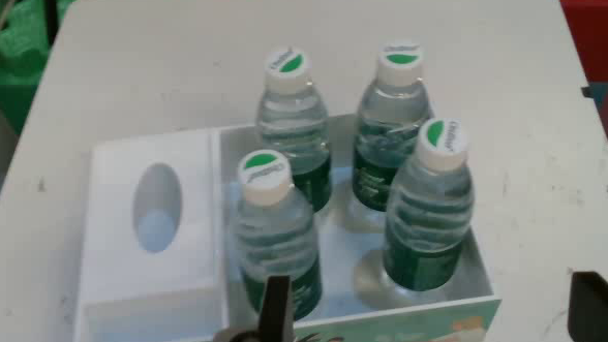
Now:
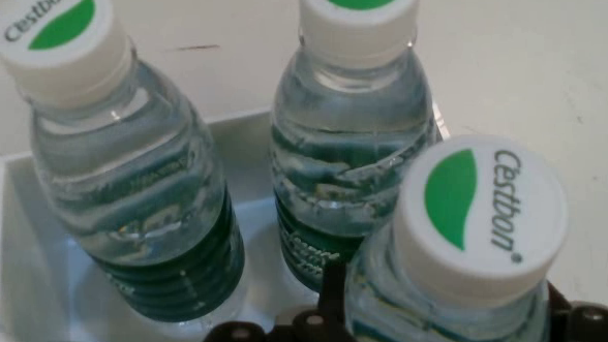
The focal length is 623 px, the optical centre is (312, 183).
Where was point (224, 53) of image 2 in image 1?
[318, 86]
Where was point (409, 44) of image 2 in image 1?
[419, 79]
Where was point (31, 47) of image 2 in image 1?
[280, 71]
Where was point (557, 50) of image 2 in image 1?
[521, 96]
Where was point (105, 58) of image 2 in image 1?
[303, 77]
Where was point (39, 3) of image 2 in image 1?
[282, 56]
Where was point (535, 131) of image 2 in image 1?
[501, 141]
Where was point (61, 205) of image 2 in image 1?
[266, 139]
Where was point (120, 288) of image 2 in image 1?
hidden
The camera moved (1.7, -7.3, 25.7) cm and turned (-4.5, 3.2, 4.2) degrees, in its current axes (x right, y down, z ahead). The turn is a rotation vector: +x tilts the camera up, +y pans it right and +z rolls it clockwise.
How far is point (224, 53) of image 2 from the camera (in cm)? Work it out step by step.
Match in image 1: (318, 86)
Lens distortion: small
With the camera's turn undone = (318, 86) rotated by (4.5, -3.2, -4.2) degrees = (274, 36)
Parallax in x = 274 - 224 = 50 px
Pixels from centre = 274 - 312 = -38 px
Depth = (focal length * move right - pixels from centre * move ahead) / parallax = (623 * 1.7 - (-38) * 25.7) / 50 = (1059.1 - (-976.6)) / 50 = 2035.7 / 50 = 40.7 cm
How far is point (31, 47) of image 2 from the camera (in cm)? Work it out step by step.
Match in image 1: (280, 71)
Lens distortion: small
With the camera's turn undone = (280, 71) rotated by (4.5, -3.2, -4.2) degrees = (234, 23)
Parallax in x = 234 - 31 = 203 px
Pixels from centre = 234 - 312 = -78 px
Depth = (focal length * move right - pixels from centre * move ahead) / parallax = (623 * 1.7 - (-78) * 25.7) / 203 = (1059.1 - (-2004.6)) / 203 = 3063.7 / 203 = 15.1 cm
